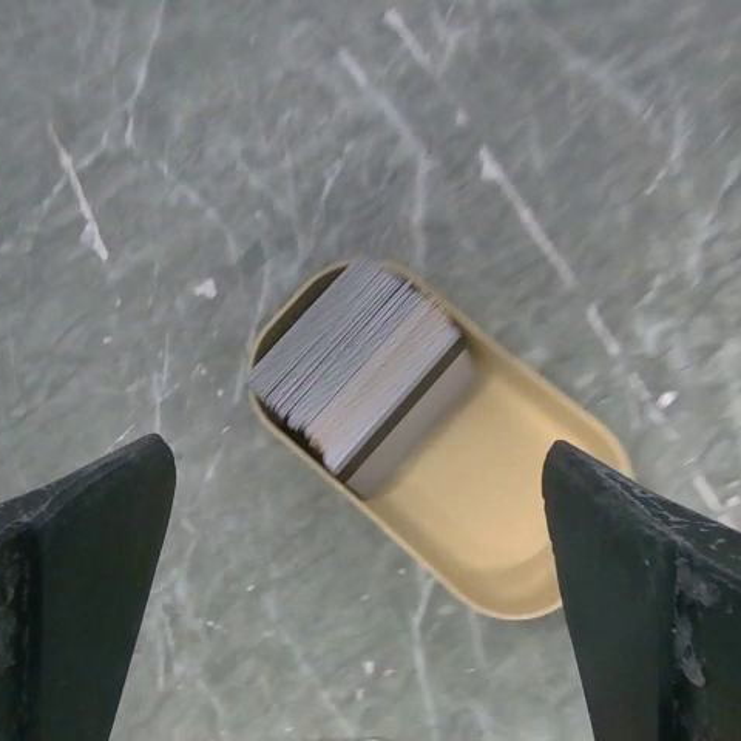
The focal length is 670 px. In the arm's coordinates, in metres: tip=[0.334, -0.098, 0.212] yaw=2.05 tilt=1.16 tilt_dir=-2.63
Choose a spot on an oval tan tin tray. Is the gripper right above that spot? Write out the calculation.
Oval tan tin tray: at (459, 505)
Spot straight below the gripper: (402, 513)
Offset right in the image ~ 0.029 m
Offset up in the image ~ 0.004 m
Image right, in the arm's axes = (cos(yaw), sin(yaw)) = (cos(2.05), sin(2.05)) = (-0.461, 0.887)
Image up, in the arm's axes = (-sin(yaw), cos(yaw)) = (-0.887, -0.461)
Move = offset right * image right + offset up * image up = 0.029 * (-0.461, 0.887) + 0.004 * (-0.887, -0.461) = (-0.017, 0.024) m
New position = tip + move = (0.334, -0.098) + (-0.017, 0.024) = (0.317, -0.074) m
Distance to move = sqrt((-0.017)**2 + 0.024**2) = 0.029 m
Lined up (within 0.02 m)? 0.029 >= 0.02, so no
